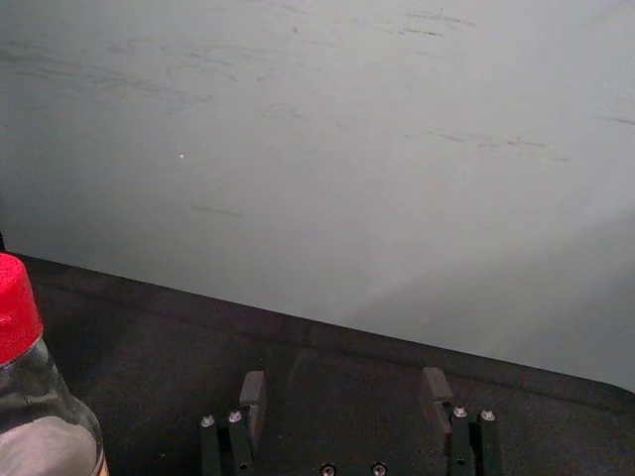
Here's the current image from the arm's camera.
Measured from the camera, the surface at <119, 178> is 27.1 in away.
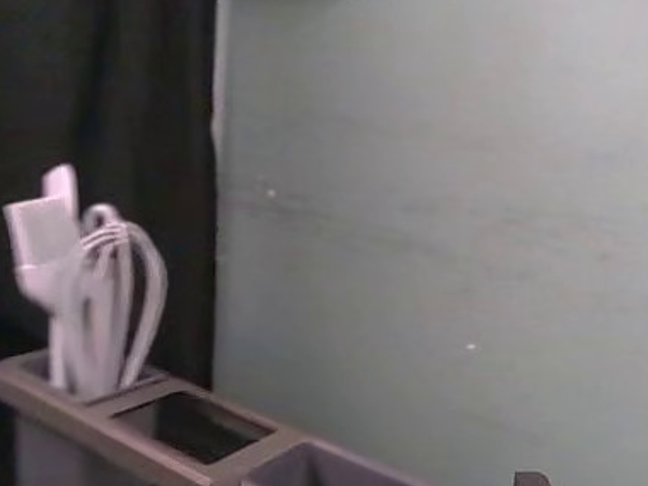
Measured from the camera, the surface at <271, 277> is 37.6 in away.
